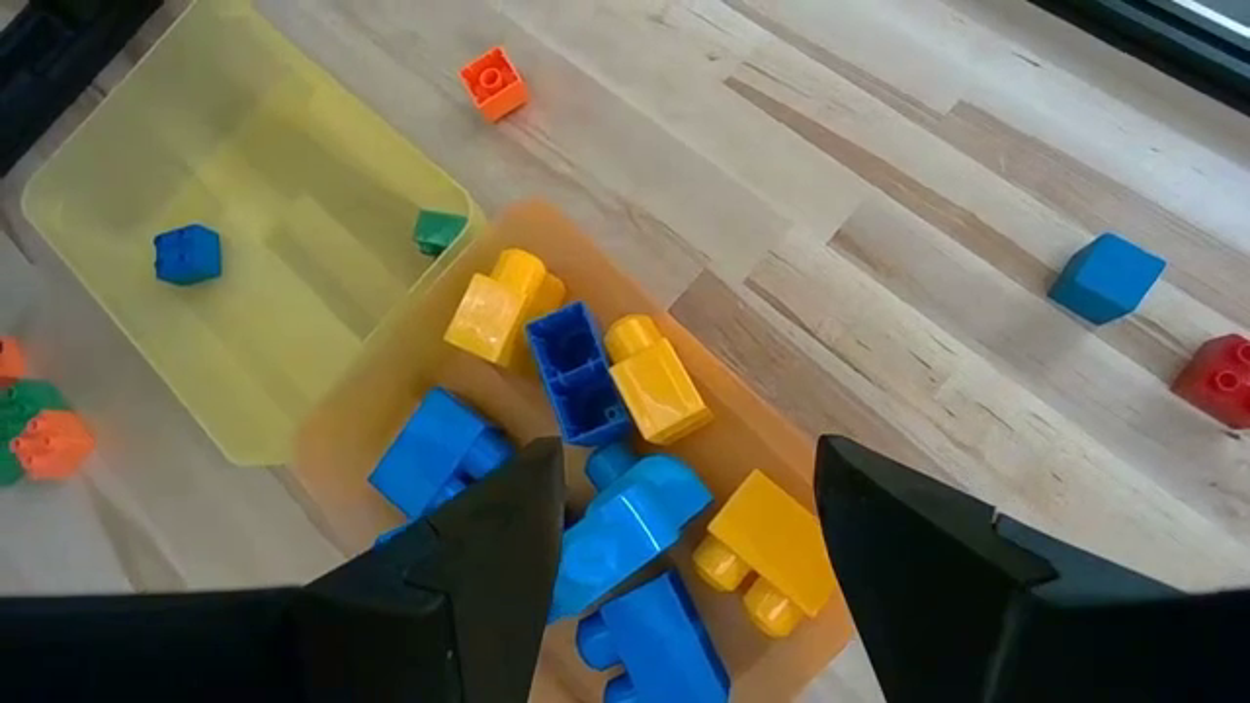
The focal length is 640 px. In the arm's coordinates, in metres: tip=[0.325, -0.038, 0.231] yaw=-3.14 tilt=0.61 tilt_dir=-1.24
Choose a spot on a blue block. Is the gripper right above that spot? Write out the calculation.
Blue block: pixel (1106, 278)
Going straight down, the gripper lands at: (755, 480)
Error right in the image ≈ 0.167 m
Error up in the image ≈ 0.094 m
Image right, in the arm's axes = (cos(yaw), sin(yaw)) = (cos(-3.14), sin(-3.14)) = (-1.000, -0.002)
Image up, in the arm's axes = (-sin(yaw), cos(yaw)) = (0.002, -1.000)
Move = error right · image right + error up · image up = 0.167 · (-1.000, -0.002) + 0.094 · (0.002, -1.000) = (-0.167, -0.094) m
Target = tip + move = (0.325, -0.038) + (-0.167, -0.094) = (0.158, -0.132) m
Distance to move = √((-0.167)² + (-0.094)²) = 0.192 m
Lined up (within 0.02 m)? 0.192 ≥ 0.02, so no
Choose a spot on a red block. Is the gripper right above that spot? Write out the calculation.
Red block: pixel (1219, 375)
Going straight down, the gripper lands at: (755, 480)
Error right in the image ≈ 0.213 m
Error up in the image ≈ 0.048 m
Image right, in the arm's axes = (cos(yaw), sin(yaw)) = (cos(-3.14), sin(-3.14)) = (-1.000, -0.002)
Image up, in the arm's axes = (-sin(yaw), cos(yaw)) = (0.002, -1.000)
Move = error right · image right + error up · image up = 0.213 · (-1.000, -0.002) + 0.048 · (0.002, -1.000) = (-0.213, -0.048) m
Target = tip + move = (0.325, -0.038) + (-0.213, -0.048) = (0.112, -0.086) m
Distance to move = √((-0.213)² + (-0.048)²) = 0.218 m
Lined up (within 0.02 m)? 0.218 ≥ 0.02, so no
